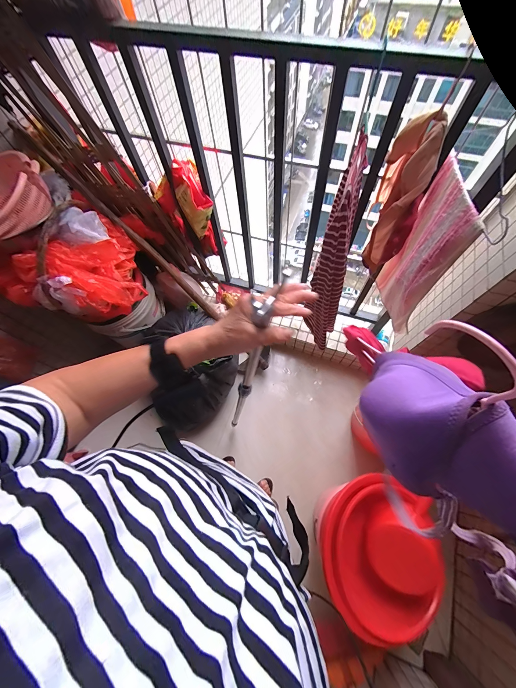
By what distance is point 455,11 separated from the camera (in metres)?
0.463

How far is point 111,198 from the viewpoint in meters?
0.910

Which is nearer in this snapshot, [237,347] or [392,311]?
[237,347]

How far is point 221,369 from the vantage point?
40.42 inches

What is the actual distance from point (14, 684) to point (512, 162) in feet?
2.923

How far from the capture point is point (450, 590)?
101.2 centimetres

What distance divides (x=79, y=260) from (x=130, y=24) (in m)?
0.560

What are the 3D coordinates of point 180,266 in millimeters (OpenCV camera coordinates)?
(-400, -398, 1318)

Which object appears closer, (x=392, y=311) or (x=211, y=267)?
(x=392, y=311)

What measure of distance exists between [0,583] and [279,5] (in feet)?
2.950

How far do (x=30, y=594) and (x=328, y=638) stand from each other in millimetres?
1238

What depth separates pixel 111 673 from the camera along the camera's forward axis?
115mm

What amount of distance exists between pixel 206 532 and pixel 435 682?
1.362 m

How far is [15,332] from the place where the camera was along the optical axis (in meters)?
1.005

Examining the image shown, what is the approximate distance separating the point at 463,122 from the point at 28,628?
0.845m

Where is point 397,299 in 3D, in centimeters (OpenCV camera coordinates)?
(48.5, -15.5, 88.9)

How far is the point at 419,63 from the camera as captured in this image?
1.531 feet

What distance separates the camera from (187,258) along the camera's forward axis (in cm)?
126.6

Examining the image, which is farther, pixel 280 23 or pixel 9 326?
pixel 9 326

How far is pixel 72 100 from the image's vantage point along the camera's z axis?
2.286 ft

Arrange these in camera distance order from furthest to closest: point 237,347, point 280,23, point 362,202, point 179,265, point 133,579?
point 179,265, point 362,202, point 280,23, point 237,347, point 133,579

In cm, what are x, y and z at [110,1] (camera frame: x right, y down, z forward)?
(-30.1, -70.0, 52.3)

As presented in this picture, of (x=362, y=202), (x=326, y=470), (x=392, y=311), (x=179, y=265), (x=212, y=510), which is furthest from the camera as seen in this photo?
(x=179, y=265)
